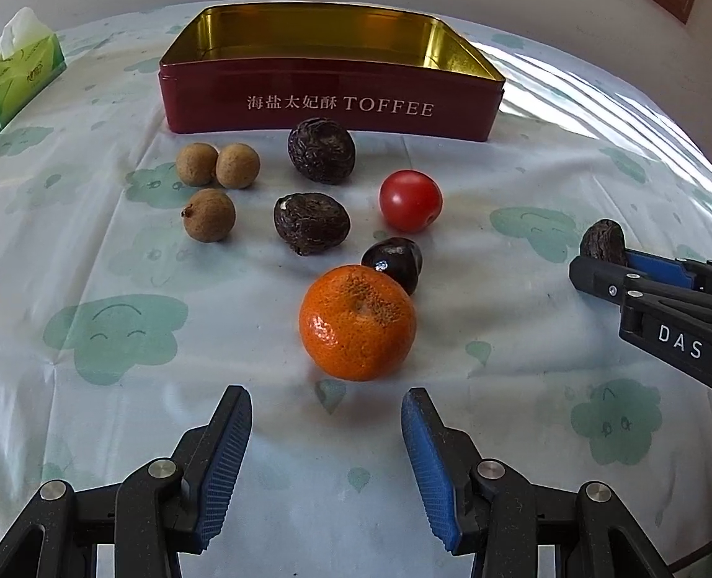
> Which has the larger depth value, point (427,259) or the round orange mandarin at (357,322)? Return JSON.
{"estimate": "point (427,259)"}
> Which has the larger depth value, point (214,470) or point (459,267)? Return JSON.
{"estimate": "point (459,267)"}
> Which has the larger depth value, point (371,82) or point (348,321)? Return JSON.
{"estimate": "point (371,82)"}
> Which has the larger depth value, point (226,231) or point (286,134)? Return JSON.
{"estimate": "point (286,134)"}
